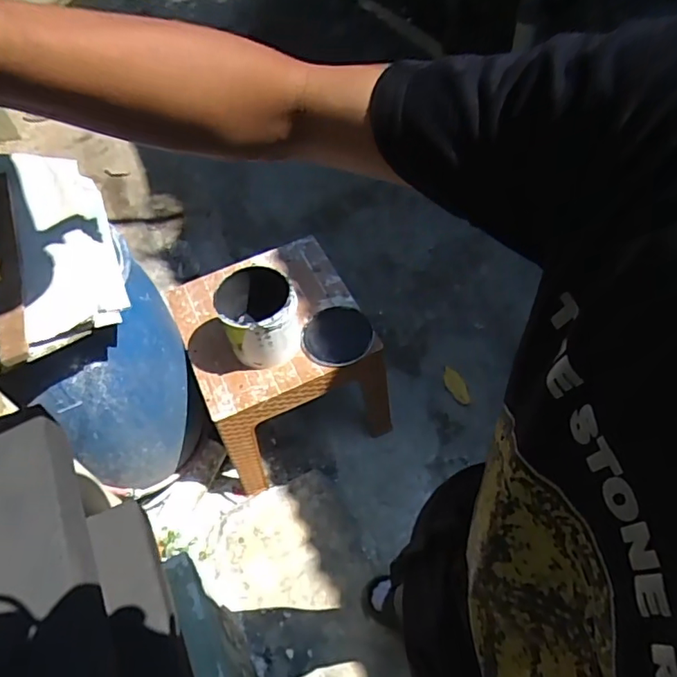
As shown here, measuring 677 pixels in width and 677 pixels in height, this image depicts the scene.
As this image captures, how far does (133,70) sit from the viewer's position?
275 millimetres

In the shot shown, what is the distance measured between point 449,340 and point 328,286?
644 millimetres

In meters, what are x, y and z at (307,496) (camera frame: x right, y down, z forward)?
(-0.091, 0.455, 1.545)

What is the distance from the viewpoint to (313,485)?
5.172 feet

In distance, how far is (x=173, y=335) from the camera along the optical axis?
1.355 meters

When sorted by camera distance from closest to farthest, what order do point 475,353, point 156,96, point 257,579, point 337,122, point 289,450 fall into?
1. point 156,96
2. point 337,122
3. point 257,579
4. point 289,450
5. point 475,353

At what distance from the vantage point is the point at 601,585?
0.902ft

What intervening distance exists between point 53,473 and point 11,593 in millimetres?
107

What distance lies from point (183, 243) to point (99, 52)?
226.1cm

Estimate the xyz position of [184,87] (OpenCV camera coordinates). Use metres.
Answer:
(-0.085, -0.139, 0.298)

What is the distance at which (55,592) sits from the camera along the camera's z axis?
1.440ft

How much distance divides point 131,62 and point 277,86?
94 mm

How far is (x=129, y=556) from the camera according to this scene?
2.351ft

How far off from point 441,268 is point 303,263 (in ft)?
2.527

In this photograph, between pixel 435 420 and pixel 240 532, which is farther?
pixel 435 420

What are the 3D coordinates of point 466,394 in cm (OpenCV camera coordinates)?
(44.2, 19.3, 185.8)

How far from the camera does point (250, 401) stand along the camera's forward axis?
51.35 inches

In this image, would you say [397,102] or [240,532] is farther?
[240,532]

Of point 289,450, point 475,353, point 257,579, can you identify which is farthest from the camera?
point 475,353

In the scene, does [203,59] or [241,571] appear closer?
[203,59]

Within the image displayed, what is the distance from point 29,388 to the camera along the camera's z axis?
1014mm

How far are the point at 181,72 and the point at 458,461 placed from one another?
156.8cm

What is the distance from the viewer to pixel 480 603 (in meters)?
0.388
